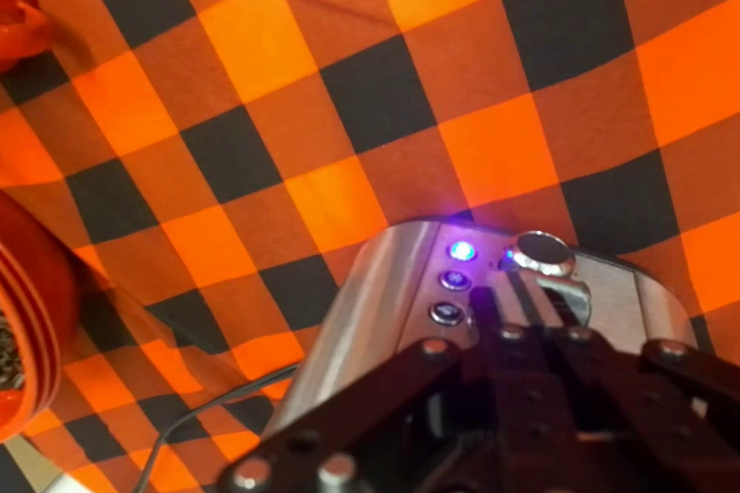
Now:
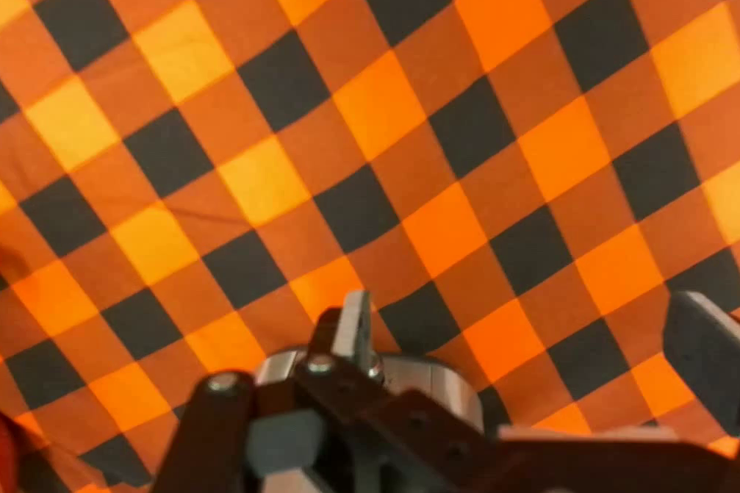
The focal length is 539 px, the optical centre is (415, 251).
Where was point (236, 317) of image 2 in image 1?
[356, 163]
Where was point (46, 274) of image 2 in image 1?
[115, 70]
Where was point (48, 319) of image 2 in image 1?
[117, 132]
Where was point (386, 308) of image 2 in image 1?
[575, 181]
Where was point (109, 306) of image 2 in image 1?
[191, 126]
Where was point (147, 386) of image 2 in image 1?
[232, 238]
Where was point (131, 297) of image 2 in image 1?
[220, 116]
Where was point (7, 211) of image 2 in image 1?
out of view
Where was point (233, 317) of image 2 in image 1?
[352, 163]
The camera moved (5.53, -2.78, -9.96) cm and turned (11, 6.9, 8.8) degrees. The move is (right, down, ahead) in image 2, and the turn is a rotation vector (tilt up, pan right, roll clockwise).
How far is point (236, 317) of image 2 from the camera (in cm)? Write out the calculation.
Match in image 1: (356, 163)
Lens distortion: small
With the camera's turn undone = (356, 163) rotated by (-11, -6.9, -8.8) degrees = (285, 281)
Parallax in x = 285 - 236 = 49 px
Pixels from centre = 285 - 415 = -130 px
Depth = (focal length · move right - pixels from centre · move ahead) / parallax = (539 · 5.53 - (-130) · (-9.96)) / 49 = (2980.67 - 1294.8) / 49 = 1685.87 / 49 = 34.4 cm
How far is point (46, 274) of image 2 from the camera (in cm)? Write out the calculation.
Match in image 1: (115, 70)
Lens distortion: small
With the camera's turn undone = (115, 70) rotated by (-11, -6.9, -8.8) degrees = (19, 224)
Parallax in y = 224 - 274 = -50 px
Pixels from centre = 224 - 251 = -27 px
Depth = (focal length · move down - pixels from centre · move ahead) / parallax = (539 · (-2.78) - (-27) · (-9.96)) / (-50) = (-1498.42 - 268.92) / (-50) = -1767.34 / (-50) = 35.3 cm
